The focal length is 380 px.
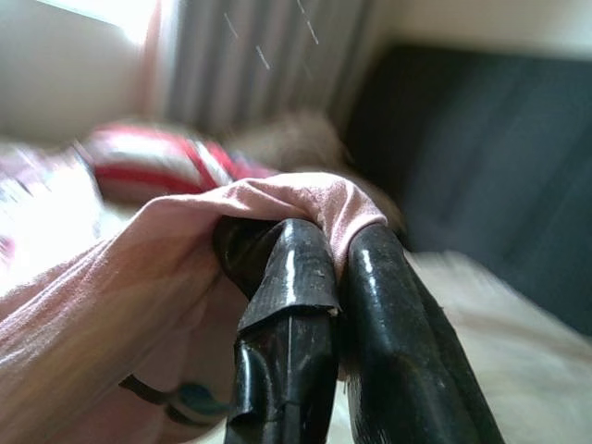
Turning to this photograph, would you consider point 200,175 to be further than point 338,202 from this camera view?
Yes

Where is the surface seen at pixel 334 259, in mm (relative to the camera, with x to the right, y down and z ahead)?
(8, 8, 75)

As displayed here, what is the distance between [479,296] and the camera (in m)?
0.983

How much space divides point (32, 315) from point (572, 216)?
1052 millimetres

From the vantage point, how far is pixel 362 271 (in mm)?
66

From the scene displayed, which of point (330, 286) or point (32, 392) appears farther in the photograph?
point (32, 392)

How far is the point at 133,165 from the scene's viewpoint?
0.906 metres

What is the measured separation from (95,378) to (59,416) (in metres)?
0.013

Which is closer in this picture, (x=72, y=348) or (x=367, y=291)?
(x=367, y=291)

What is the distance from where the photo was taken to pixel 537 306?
35.81 inches

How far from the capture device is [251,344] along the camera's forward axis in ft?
0.200

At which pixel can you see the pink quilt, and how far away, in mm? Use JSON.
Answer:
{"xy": [186, 251], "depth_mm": 111}

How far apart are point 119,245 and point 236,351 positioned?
6.3 cm

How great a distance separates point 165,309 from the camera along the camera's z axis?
4.38 inches

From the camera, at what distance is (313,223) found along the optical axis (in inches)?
3.38

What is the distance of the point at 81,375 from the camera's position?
4.06 inches

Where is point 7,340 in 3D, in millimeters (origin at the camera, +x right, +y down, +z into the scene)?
(-80, 35, 104)

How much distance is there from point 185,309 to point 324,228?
59 millimetres
